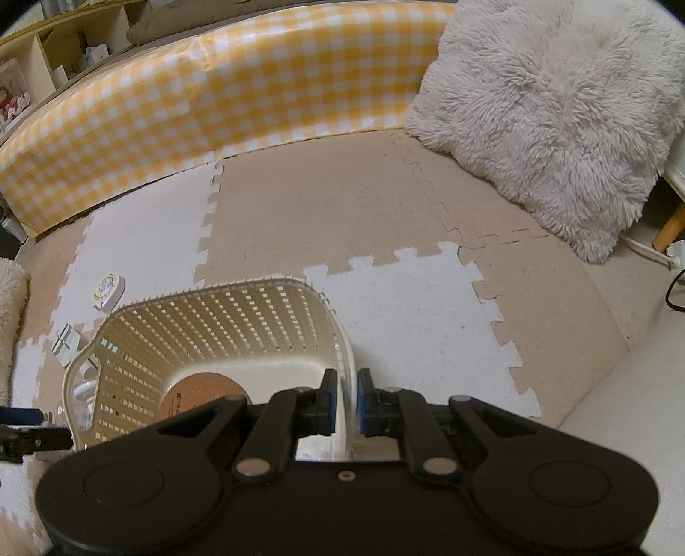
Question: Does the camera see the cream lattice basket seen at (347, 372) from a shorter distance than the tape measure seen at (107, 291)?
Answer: yes

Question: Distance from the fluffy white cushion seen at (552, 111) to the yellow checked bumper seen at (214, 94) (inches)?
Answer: Close to 17.1 in.

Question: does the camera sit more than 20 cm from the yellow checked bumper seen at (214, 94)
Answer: yes

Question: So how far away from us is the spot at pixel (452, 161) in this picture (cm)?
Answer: The camera is 41.4 cm from the spot at pixel (452, 161).

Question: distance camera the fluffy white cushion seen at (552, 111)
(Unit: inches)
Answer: It's about 9.4 in away.

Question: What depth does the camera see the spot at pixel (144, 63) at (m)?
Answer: About 0.292 m.

